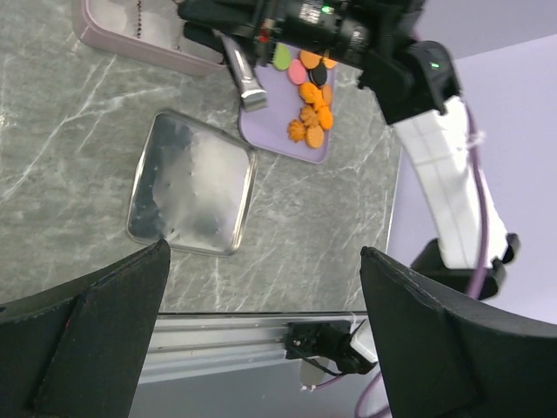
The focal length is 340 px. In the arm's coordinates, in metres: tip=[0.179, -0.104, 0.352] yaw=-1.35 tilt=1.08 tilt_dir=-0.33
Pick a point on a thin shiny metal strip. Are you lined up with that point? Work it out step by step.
Thin shiny metal strip: pixel (190, 346)
Going straight down, the gripper lands at: (68, 215)
Offset right in the picture ≈ 0.160 m
Offset up in the picture ≈ -0.202 m
Picture right, in the arm's axes = (cos(yaw), sin(yaw)) = (cos(-1.35), sin(-1.35)) = (0.219, -0.976)
Picture up, in the arm's axes = (-sin(yaw), cos(yaw)) = (0.976, 0.219)
Move = offset right × picture right + offset up × picture up = 0.160 × (0.219, -0.976) + (-0.202) × (0.976, 0.219) = (-0.162, -0.200) m
New position = tip + move = (0.179, -0.104) + (-0.162, -0.200) = (0.017, -0.304) m
Distance to move = √((-0.162)² + (-0.200)²) = 0.257 m
Lined up (within 0.02 m)? 0.257 ≥ 0.02, so no
